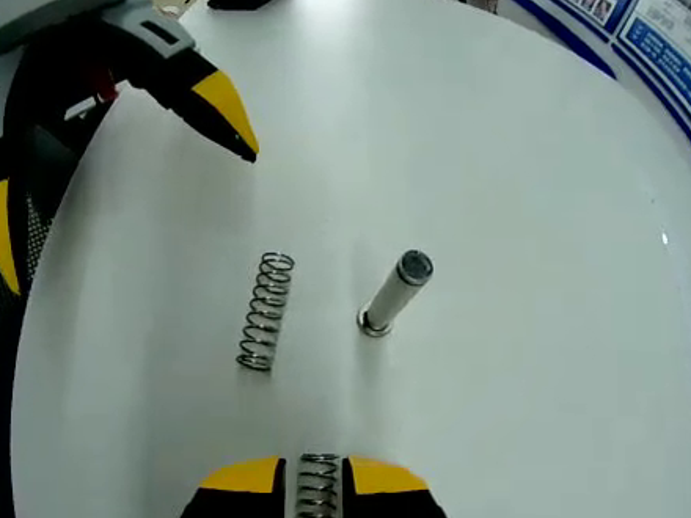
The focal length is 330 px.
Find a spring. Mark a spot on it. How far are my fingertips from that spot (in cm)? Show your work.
Where the fingertips would meet: pixel (325, 453), depth: about 12.5 cm
Spring: pixel (258, 346), depth: about 14.3 cm
Forward = object depth - fingertip depth = 14.3 - 12.5 = 1.8 cm
Right of the fingertips: about -2.9 cm
Down from the fingertips: about -4.3 cm
Distance = sqrt(forward^2 + right^2 + down^2) = sqrt(1.8^2 + (-2.9)^2 + (-4.3)^2) = 5.5 cm
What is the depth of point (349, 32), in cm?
26.1
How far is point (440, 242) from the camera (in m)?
0.17
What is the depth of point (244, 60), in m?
0.23
